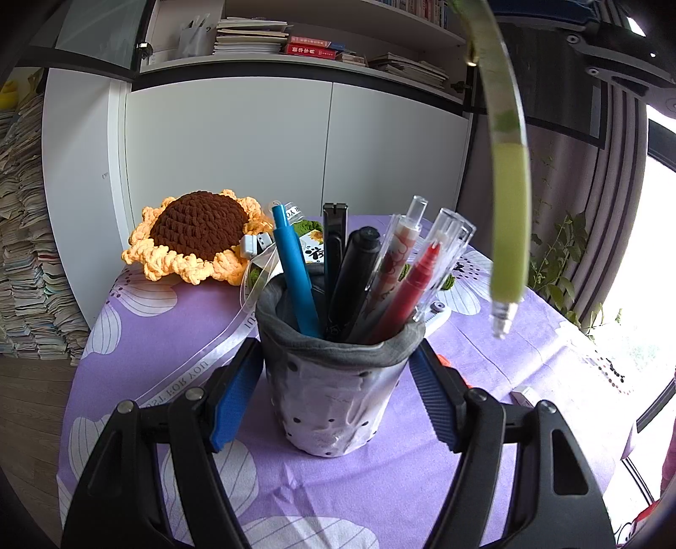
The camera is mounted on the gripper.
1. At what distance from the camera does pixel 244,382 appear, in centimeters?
Approximately 9.1 cm
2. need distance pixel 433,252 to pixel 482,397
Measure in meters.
Approximately 0.054 m
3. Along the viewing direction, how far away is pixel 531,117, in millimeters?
Approximately 502 mm
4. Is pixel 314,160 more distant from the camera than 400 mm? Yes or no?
Yes
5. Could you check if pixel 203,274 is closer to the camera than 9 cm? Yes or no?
No
